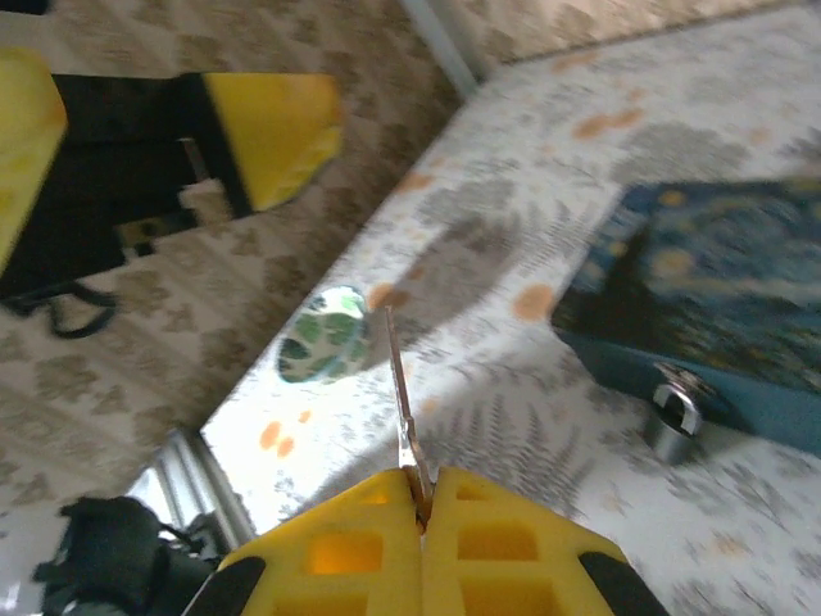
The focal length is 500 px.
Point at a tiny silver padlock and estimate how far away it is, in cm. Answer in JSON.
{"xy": [674, 424], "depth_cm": 28.3}
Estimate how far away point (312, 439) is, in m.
0.517
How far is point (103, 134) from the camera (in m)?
0.173
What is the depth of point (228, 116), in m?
0.189
